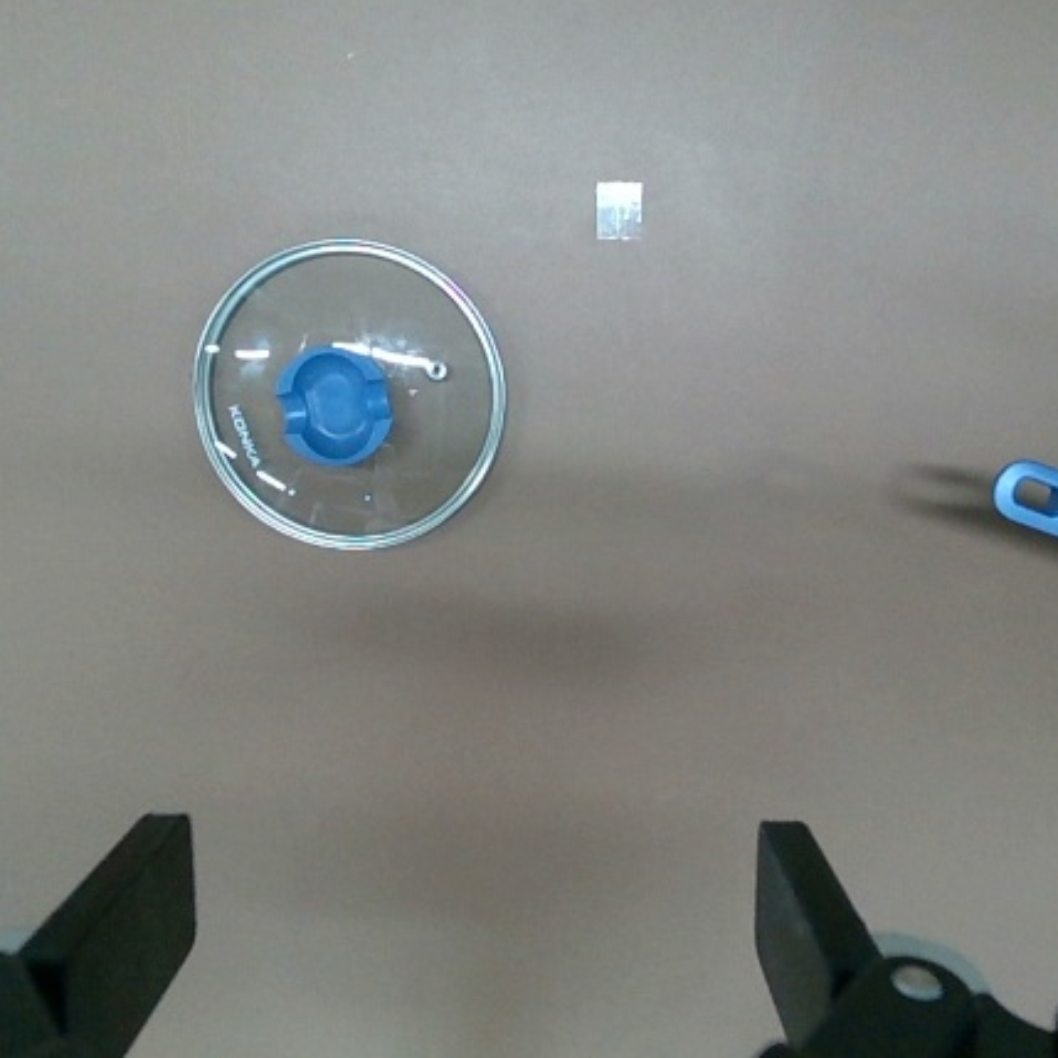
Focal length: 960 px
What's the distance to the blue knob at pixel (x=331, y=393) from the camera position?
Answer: The depth is 47.6 centimetres.
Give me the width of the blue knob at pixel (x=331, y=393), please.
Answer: It measures about 5.2 centimetres.
